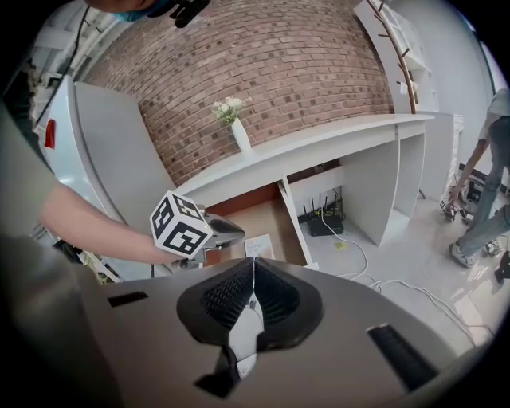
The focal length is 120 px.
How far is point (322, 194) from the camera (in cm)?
89.5
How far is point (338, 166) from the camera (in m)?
0.750
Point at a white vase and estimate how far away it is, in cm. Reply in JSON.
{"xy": [240, 134], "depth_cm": 64.9}
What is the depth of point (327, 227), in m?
0.860
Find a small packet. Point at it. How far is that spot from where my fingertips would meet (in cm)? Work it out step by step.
Where the fingertips would meet: pixel (248, 259), depth ~ 10.7 cm
Small packet: pixel (260, 245), depth ~ 38.2 cm
Forward = object depth - fingertip depth = 38.2 - 10.7 = 27.5 cm
Right of the fingertips ~ 2.1 cm
Down from the fingertips ~ 8.9 cm
Total distance = sqrt(forward**2 + right**2 + down**2) = sqrt(27.5**2 + 2.1**2 + 8.9**2) = 29.0 cm
